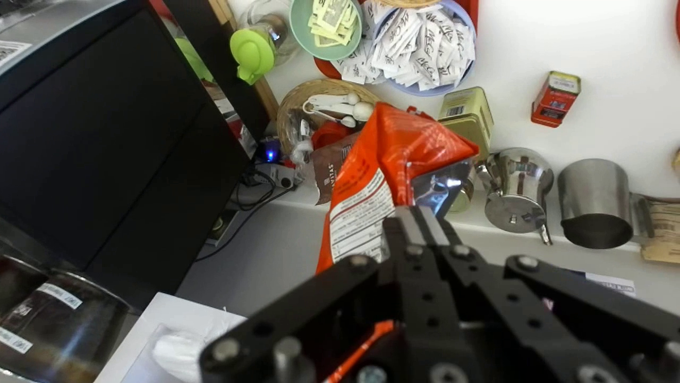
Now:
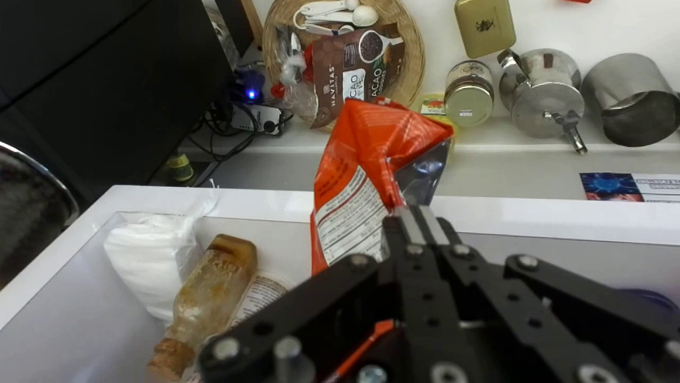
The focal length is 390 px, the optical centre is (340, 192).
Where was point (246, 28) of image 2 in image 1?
[264, 114]
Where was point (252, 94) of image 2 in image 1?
[271, 155]
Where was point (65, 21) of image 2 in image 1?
[119, 192]
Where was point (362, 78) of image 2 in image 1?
hidden
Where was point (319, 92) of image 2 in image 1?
[320, 184]
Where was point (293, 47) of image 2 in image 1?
[302, 132]
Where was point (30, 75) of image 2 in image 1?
[98, 243]
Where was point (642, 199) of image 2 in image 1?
hidden
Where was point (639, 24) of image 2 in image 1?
[612, 136]
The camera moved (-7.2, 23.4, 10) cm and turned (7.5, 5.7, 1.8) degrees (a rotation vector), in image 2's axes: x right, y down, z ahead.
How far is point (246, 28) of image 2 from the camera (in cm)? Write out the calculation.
Same point in image 1: (264, 114)
Lens distortion: small
Corrected for the turn = (264, 114) rotated by (-7.5, -5.7, -1.8) degrees = (223, 168)
Shift in y = 168 − 28 = 140 px
Pixels from centre = 168 − 192 = -24 px
Depth = (focal length × move down − pixels from centre × move ahead) ÷ shift = (390 × 23.4 − (-24) × 10) ÷ 140 = (9126 − (-240)) ÷ 140 = 9366 ÷ 140 = 66.9 cm
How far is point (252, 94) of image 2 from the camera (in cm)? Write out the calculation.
Same point in image 1: (271, 155)
Lens distortion: small
Corrected for the turn = (271, 155) rotated by (-7.5, -5.7, -1.8) degrees = (230, 209)
Shift in y = 209 − 94 = 115 px
Pixels from centre = 209 − 192 = 17 px
Depth = (focal length × move down − pixels from centre × move ahead) ÷ shift = (390 × 23.4 − 17 × 10) ÷ 115 = (9126 − 170) ÷ 115 = 8956 ÷ 115 = 77.9 cm
